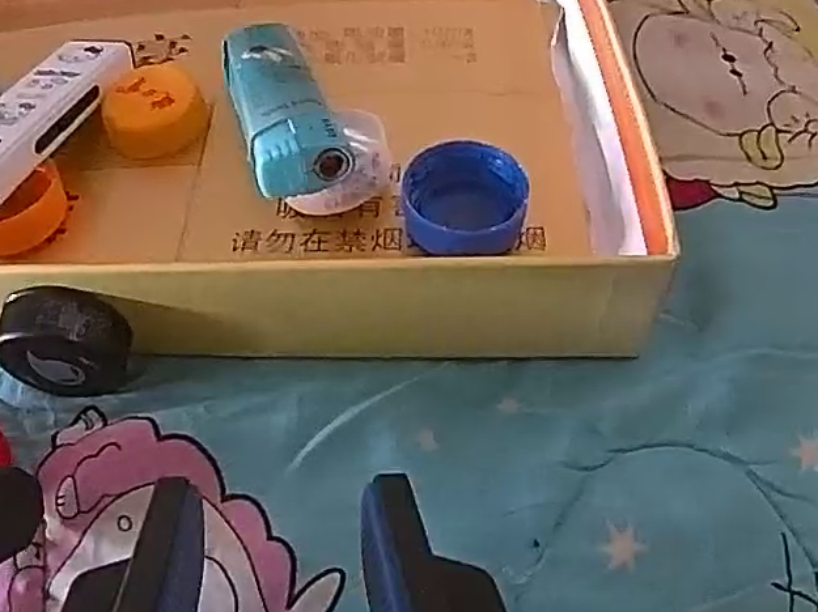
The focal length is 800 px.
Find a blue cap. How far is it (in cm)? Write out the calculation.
Position in the image: (461, 190)
Endpoints: (401, 198), (528, 198)
Apparent size = 528 - 401 = 127 px
Physical size ≈ 3.1 cm
Distance = focal length · physical size / apparent size = 800 · 3.1 / 127 = 19.5 cm
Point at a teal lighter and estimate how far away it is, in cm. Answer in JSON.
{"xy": [293, 137], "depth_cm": 17.8}
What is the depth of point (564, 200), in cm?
19.5
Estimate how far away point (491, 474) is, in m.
0.154
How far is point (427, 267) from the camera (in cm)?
14.8
